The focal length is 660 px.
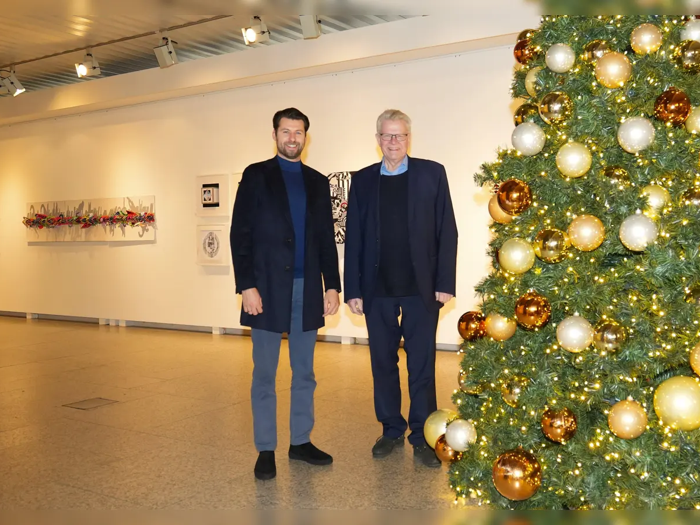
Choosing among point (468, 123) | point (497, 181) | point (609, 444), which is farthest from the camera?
point (468, 123)

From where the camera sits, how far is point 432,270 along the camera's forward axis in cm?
352

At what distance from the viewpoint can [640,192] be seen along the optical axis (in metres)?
2.20

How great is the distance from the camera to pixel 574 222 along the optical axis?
87.5 inches

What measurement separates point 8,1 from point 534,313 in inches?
68.9

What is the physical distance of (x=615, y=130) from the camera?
2297 mm

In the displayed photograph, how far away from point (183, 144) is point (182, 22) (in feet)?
6.30

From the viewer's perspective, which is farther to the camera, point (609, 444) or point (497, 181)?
point (497, 181)

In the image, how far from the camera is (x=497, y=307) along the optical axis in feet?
8.07

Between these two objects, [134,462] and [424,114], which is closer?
[134,462]

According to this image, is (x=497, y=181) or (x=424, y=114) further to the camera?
(x=424, y=114)

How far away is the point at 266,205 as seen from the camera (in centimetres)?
338

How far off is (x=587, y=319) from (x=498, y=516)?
5.52 ft

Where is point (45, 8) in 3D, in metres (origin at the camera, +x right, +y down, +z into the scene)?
(-0.50, -0.42, 1.12)

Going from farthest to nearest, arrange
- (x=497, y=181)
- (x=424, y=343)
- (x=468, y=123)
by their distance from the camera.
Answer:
1. (x=468, y=123)
2. (x=424, y=343)
3. (x=497, y=181)

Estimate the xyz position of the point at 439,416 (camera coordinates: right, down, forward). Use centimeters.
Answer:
(40, 68, 290)

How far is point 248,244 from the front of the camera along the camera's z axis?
3.37 metres

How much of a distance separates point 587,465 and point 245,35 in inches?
260

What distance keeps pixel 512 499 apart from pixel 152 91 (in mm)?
8663

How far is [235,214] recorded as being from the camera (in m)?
3.42

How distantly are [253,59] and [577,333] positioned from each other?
7159 millimetres

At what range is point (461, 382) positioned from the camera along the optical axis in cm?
271

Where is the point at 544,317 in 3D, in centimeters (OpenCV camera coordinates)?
(68, 19, 225)
